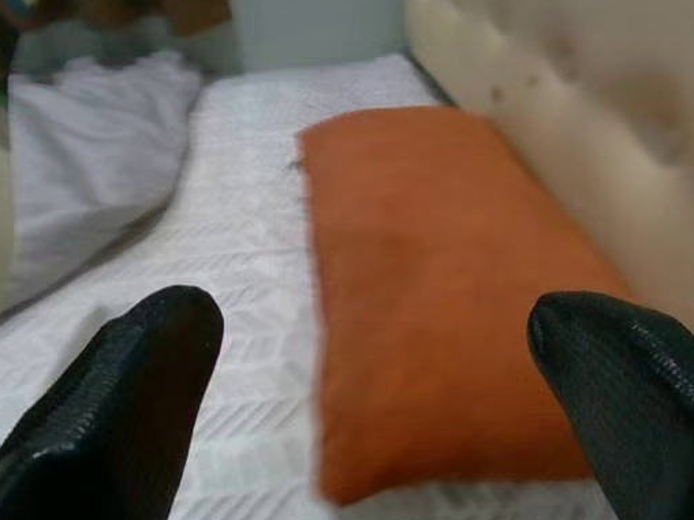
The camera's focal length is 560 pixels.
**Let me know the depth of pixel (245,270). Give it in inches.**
22.1 inches.

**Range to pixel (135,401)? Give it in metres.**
0.067 metres.

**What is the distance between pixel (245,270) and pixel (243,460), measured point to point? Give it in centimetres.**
22.2 centimetres.

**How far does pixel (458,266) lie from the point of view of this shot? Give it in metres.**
0.371 metres.

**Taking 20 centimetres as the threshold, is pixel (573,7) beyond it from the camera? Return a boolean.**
True

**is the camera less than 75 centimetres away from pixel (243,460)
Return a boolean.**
True

